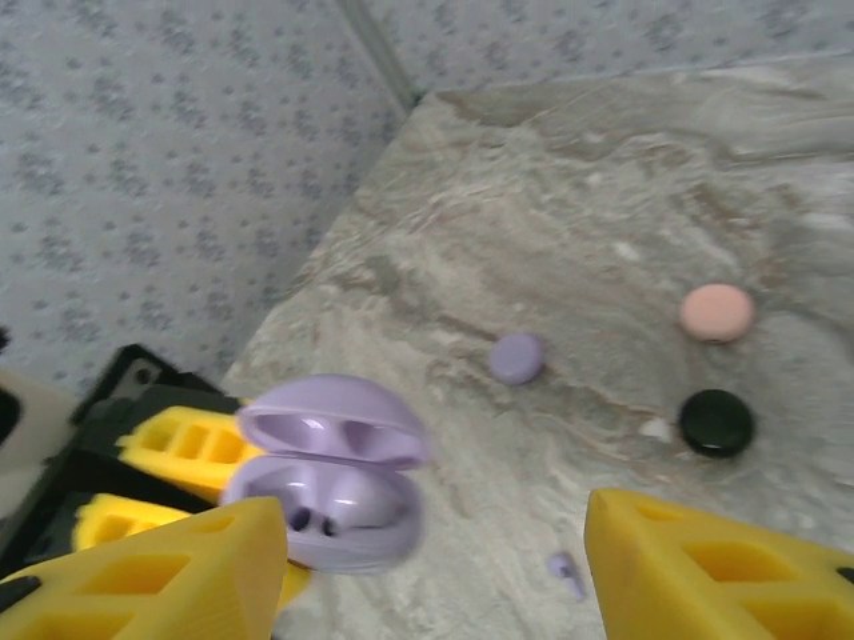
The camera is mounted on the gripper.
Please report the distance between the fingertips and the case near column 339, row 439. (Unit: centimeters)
3.9 centimeters
